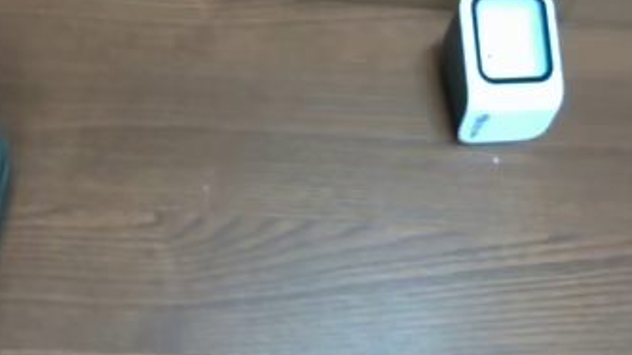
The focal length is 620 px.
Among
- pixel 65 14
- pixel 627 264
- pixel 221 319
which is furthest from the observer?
pixel 65 14

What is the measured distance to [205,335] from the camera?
1.575 feet

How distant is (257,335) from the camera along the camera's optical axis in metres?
0.484

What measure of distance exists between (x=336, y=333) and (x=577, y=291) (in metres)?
0.217

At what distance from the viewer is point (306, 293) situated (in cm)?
50.5

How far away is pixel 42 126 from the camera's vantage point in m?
0.553

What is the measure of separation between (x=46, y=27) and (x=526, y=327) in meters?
0.521

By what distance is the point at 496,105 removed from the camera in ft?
1.788

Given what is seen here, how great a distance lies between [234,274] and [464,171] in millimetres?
233

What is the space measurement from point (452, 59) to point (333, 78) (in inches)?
4.48

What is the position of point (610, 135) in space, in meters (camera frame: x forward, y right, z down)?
(0.614, 0.289, -0.040)

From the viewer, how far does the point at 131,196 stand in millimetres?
530

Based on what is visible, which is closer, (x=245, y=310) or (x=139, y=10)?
(x=245, y=310)

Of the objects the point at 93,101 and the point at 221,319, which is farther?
the point at 93,101

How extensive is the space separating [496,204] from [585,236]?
0.282 feet

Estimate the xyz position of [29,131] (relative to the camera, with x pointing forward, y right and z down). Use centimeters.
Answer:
(54.9, -25.4, -4.0)

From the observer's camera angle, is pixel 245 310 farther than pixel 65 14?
No

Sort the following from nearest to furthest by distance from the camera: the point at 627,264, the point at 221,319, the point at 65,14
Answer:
the point at 221,319 → the point at 627,264 → the point at 65,14

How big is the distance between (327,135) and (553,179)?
8.50 inches

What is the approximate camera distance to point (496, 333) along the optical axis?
1.662ft

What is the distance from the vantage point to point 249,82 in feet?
1.963

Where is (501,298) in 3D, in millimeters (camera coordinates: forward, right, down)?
(521, 159, 104)

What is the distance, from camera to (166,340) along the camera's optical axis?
18.67 inches
